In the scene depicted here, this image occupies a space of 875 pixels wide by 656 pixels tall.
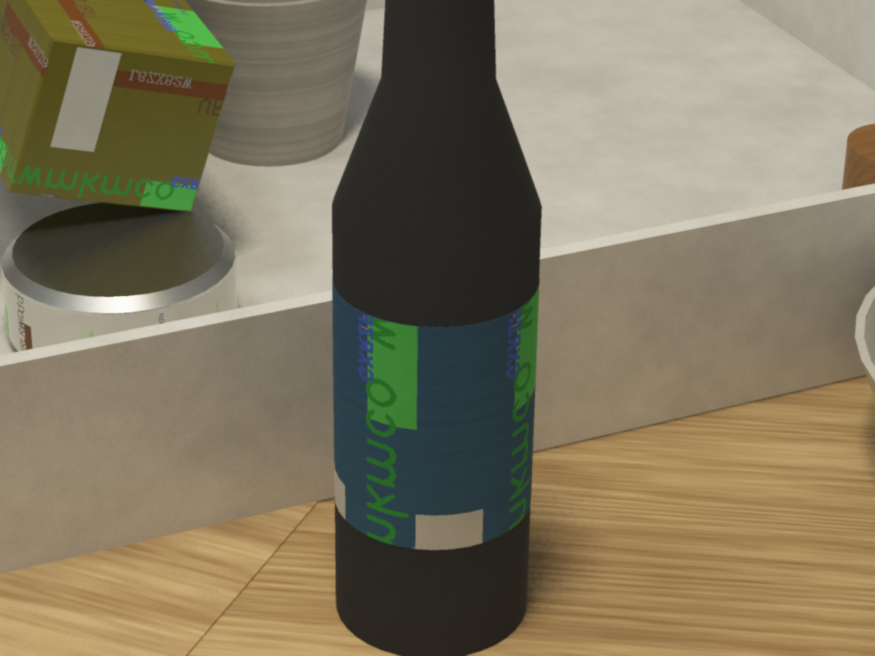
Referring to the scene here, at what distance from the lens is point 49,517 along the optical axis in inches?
29.50

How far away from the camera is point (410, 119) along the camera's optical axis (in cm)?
64.5

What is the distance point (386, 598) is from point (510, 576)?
1.50 inches

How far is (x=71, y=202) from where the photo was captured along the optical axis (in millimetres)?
977

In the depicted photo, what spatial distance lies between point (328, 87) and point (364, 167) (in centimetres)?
34.7

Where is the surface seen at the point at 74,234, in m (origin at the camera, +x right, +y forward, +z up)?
(-0.134, 0.875, 0.035)

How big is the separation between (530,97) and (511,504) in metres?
0.407

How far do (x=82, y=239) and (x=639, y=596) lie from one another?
0.259 metres

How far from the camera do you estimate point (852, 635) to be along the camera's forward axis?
73.0 centimetres

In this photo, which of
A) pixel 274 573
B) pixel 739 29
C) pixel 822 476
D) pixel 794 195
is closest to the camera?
pixel 274 573

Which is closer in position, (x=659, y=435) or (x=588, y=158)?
(x=659, y=435)

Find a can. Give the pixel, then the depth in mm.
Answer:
(114, 272), 849 mm

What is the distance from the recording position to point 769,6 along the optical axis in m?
1.160

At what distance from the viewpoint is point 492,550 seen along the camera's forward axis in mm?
705

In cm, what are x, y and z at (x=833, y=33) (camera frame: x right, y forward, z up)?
(18.6, 111.1, 13.8)

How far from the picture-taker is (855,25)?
109.2 centimetres

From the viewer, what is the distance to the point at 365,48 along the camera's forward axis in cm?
112.5

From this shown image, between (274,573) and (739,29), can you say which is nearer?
(274,573)
